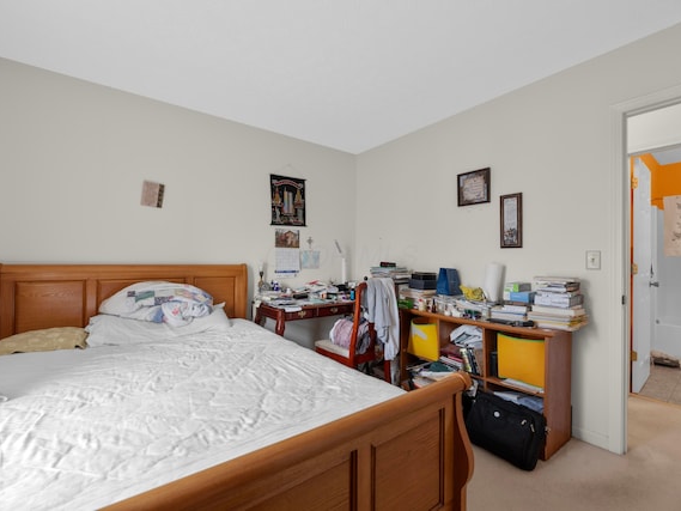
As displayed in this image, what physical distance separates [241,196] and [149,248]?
0.91m

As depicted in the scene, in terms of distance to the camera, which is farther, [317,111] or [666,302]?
[666,302]

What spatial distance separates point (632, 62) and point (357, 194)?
2580mm

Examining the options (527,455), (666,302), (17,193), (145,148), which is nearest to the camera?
(527,455)

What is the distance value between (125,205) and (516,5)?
2854mm

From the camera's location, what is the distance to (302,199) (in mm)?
3522

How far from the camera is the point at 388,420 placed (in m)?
0.94

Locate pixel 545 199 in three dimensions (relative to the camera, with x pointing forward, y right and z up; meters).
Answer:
(2.33, 1.45, 0.40)

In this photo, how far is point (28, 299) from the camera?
7.13 feet

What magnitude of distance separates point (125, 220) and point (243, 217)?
3.13 ft

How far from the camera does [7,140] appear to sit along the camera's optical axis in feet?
7.16

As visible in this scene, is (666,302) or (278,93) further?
(666,302)

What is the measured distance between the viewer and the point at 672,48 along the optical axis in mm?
1842

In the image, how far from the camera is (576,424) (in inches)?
86.0

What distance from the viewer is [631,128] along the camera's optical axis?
2812mm

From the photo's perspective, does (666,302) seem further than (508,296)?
Yes

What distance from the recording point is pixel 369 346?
2624 mm

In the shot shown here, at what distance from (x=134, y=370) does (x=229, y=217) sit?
5.75 feet

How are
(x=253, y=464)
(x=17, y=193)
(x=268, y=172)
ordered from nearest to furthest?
(x=253, y=464) → (x=17, y=193) → (x=268, y=172)

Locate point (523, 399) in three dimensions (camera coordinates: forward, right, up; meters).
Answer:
(2.13, 1.18, -0.93)

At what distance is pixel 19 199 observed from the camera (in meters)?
2.22

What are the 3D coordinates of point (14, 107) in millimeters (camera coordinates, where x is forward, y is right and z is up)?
(2205, -2171, 989)

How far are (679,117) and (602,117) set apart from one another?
3.60 feet
